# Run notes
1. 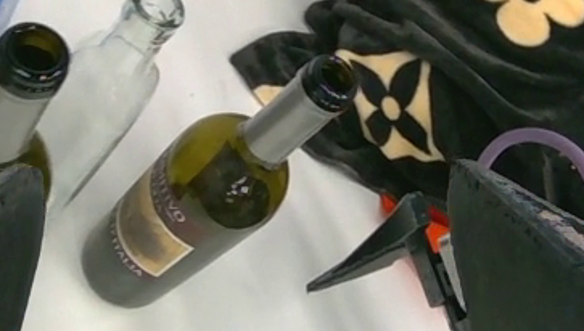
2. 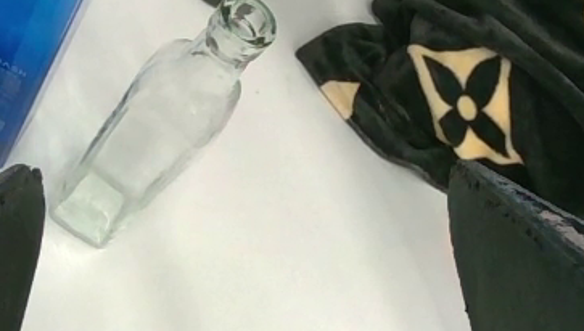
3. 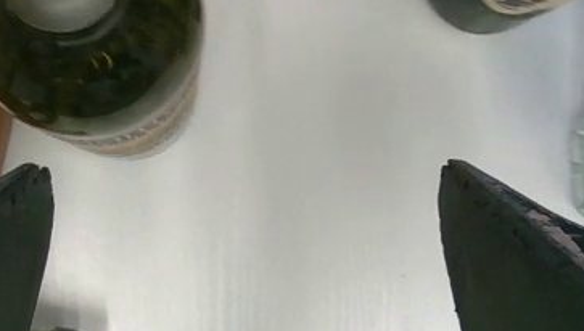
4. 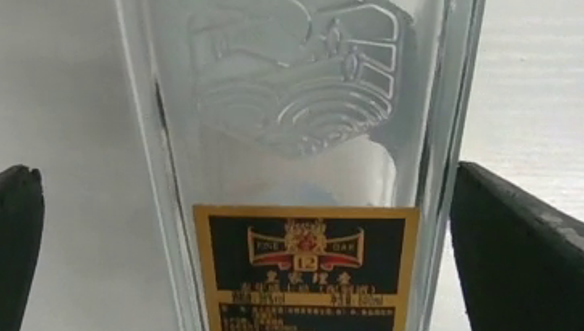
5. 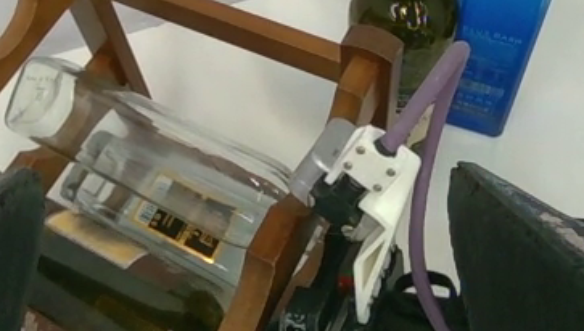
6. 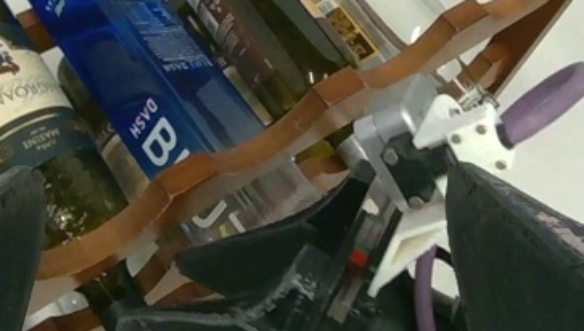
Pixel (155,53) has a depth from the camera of 413 millimetres.
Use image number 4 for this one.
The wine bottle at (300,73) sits 117 millimetres from the camera.
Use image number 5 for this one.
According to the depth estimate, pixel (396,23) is 441 millimetres from the camera.
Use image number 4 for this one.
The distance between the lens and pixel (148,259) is 265 millimetres.
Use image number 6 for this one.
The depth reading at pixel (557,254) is 98 millimetres.
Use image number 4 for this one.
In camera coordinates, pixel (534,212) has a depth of 114 millimetres.
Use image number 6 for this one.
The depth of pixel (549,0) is 464 millimetres.
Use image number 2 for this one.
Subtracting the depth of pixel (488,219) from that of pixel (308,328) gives 441 millimetres.
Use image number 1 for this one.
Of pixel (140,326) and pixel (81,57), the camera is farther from pixel (140,326).
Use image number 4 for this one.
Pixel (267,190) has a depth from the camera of 129 millimetres.
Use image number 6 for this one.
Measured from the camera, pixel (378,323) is 279 millimetres away.
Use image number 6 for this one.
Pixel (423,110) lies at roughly 255 millimetres from the camera.
